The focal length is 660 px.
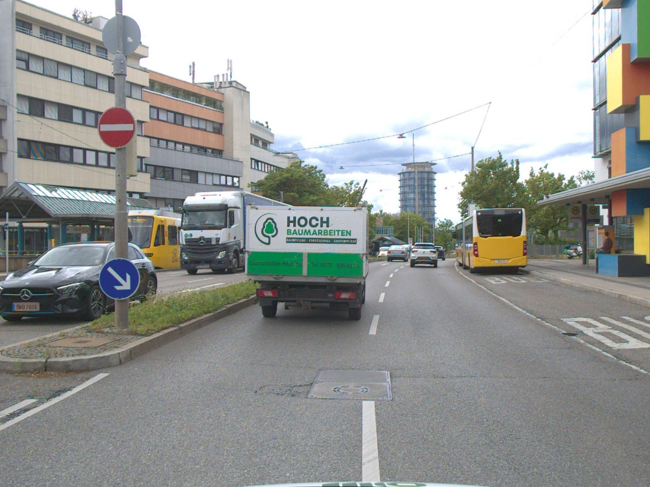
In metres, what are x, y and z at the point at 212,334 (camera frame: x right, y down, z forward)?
(-1.82, 1.41, 10.70)

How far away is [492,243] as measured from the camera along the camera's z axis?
31.2 metres

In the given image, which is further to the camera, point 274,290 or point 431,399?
point 274,290

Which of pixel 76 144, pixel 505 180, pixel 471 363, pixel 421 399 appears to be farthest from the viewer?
pixel 76 144

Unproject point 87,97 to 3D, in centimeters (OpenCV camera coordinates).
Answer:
(-2400, -1406, 6670)

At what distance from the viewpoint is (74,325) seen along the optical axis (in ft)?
38.4

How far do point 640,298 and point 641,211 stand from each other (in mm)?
9955

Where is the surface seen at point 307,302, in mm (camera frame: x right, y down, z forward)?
(-307, 987, 11592)

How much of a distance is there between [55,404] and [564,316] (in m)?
10.9

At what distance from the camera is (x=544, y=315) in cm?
1416

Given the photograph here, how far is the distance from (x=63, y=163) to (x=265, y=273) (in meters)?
58.6

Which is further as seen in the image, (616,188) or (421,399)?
(616,188)

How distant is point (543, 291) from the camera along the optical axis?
19.7 metres

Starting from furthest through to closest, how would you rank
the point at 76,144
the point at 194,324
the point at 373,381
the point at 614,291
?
the point at 76,144
the point at 614,291
the point at 194,324
the point at 373,381

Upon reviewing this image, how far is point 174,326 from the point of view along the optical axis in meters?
10.4

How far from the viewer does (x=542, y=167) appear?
64.3m

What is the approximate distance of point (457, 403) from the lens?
6320 mm

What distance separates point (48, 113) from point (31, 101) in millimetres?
1866

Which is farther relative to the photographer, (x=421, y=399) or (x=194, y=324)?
(x=194, y=324)

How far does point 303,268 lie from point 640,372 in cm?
544

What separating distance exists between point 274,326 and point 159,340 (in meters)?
2.62

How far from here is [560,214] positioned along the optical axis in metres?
59.3

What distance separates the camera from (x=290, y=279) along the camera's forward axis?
11.3 m
